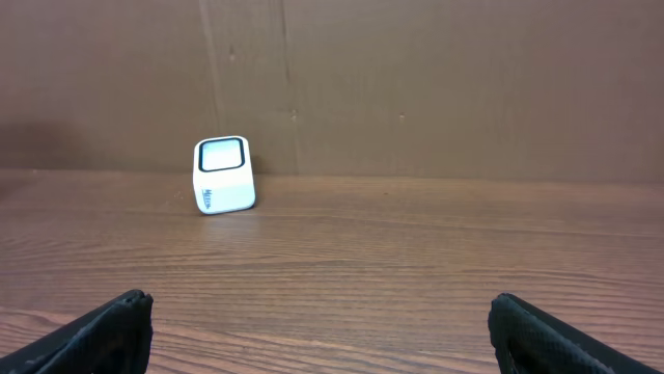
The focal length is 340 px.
Tell me if the point at (527, 263) is nearer to the camera than 20 cm. No
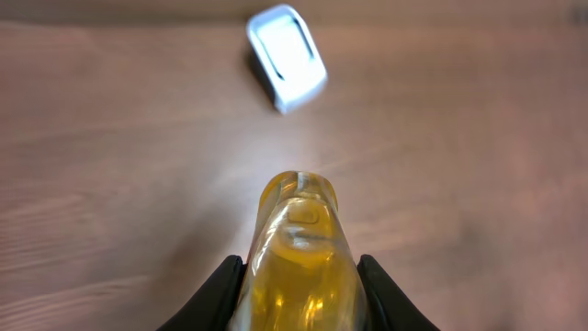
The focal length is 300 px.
Tell me if the point at (351, 77) is nearer to the camera than 40 cm. No
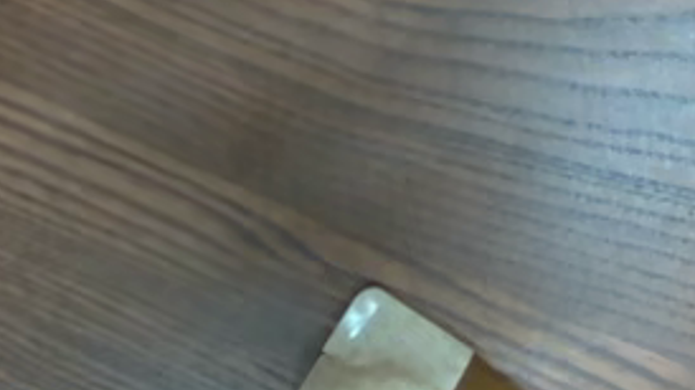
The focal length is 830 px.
Tell me if the point at (34, 94) is nearer to the camera than 60 cm. Yes
